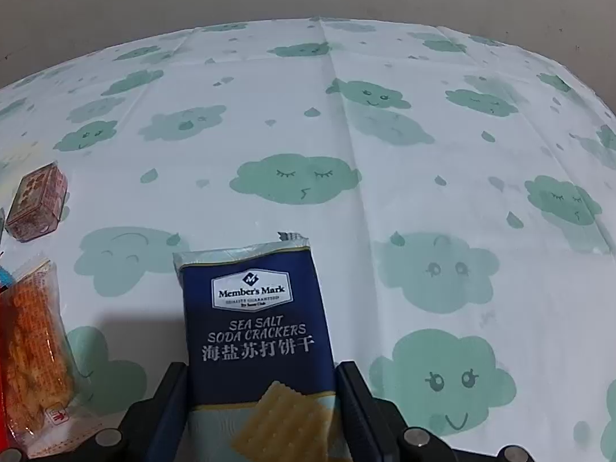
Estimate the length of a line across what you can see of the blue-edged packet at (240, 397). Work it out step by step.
Actual size: about 4.6 cm
Edges: (189, 404), (334, 386)
Apparent size = sqrt((334 - 189)^2 + (404 - 386)^2) = 146 px
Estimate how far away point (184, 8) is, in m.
0.843
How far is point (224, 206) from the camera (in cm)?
18.2
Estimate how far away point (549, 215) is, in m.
0.156
